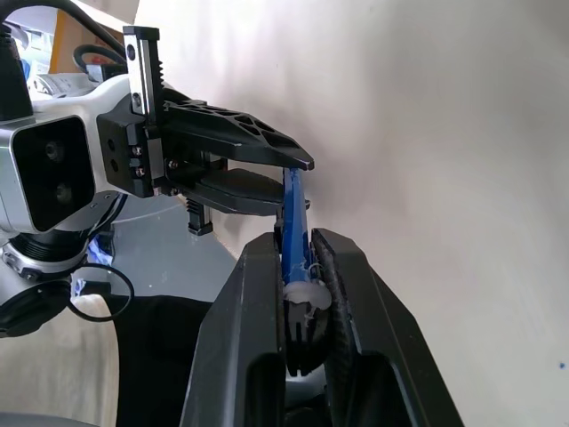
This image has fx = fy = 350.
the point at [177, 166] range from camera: 16.6 cm
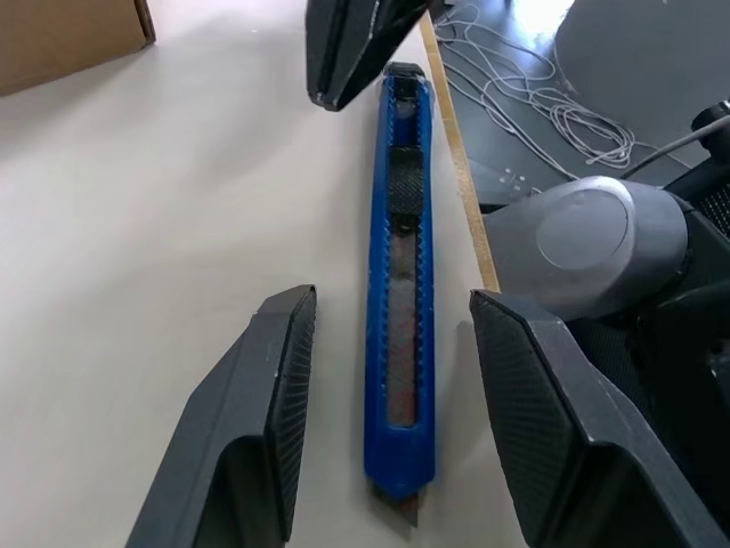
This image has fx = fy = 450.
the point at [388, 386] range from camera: 9.2 cm
